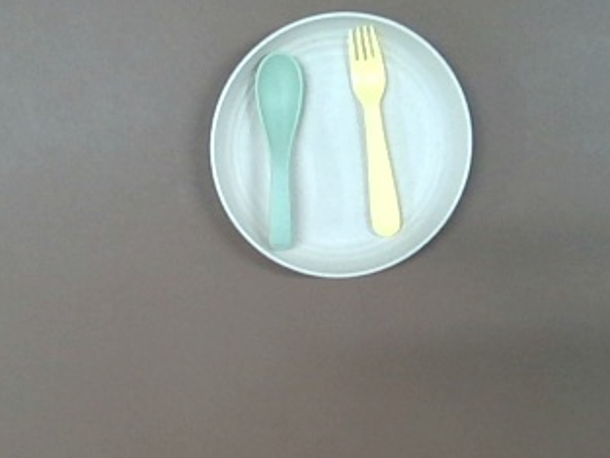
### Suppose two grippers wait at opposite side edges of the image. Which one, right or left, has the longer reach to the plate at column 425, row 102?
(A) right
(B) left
(B) left

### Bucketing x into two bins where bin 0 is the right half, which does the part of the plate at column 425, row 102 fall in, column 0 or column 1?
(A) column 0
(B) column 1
(A) column 0

